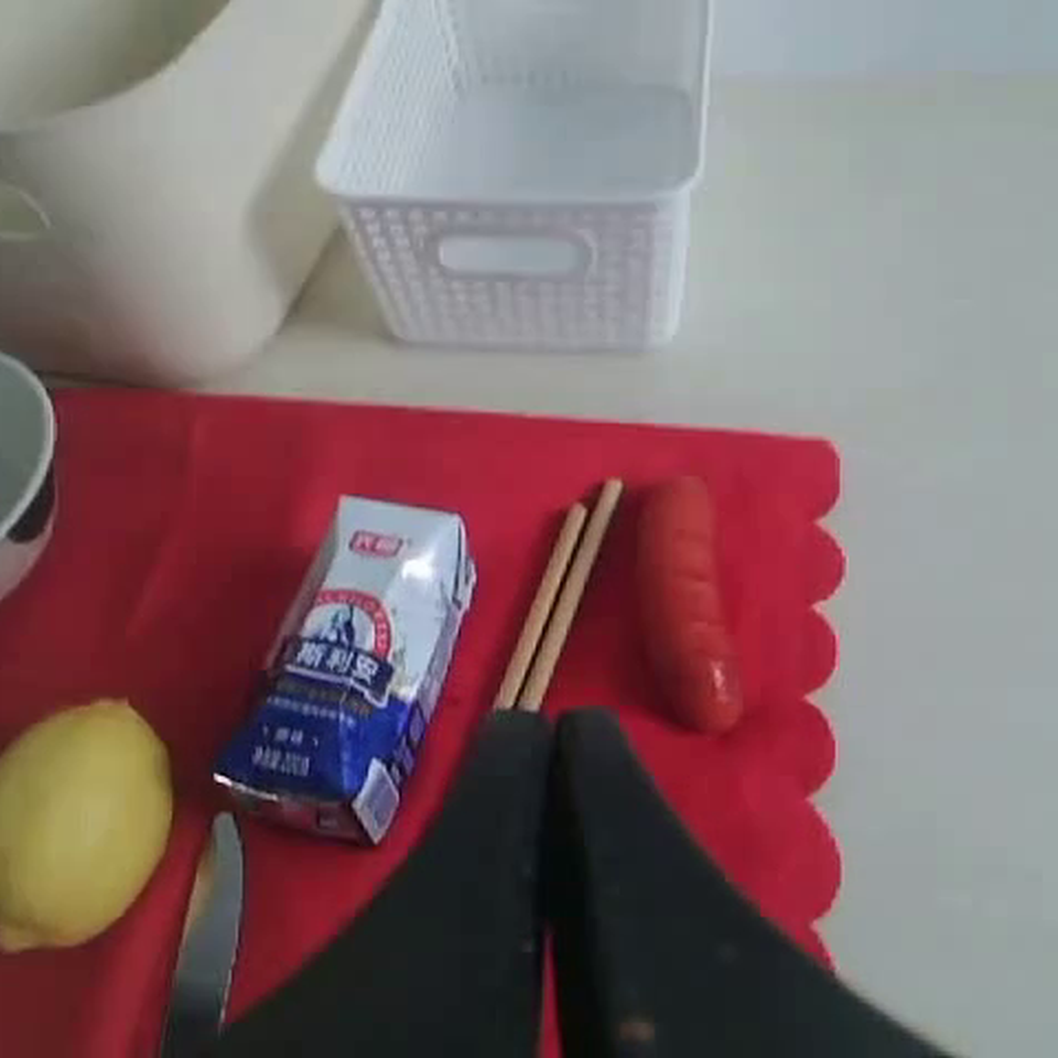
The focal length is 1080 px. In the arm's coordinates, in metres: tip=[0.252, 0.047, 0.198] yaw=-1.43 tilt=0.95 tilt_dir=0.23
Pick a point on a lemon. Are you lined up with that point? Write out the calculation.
Lemon: pixel (67, 821)
Going straight down, the gripper lands at: (636, 1050)
Error right in the image ~ -0.153 m
Error up in the image ~ 0.053 m
Image right, in the arm's axes = (cos(yaw), sin(yaw)) = (cos(-1.43), sin(-1.43)) = (0.140, -0.990)
Image up, in the arm's axes = (-sin(yaw), cos(yaw)) = (0.990, 0.140)
Move = error right * image right + error up * image up = -0.153 * (0.140, -0.990) + 0.053 * (0.990, 0.140) = (0.031, 0.159) m
Goal = tip + move = (0.252, 0.047) + (0.031, 0.159) = (0.283, 0.206) m
Length of the move = sqrt(0.031**2 + 0.159**2) = 0.162 m
Lined up (within 0.02 m)? 0.162 >= 0.02, so no
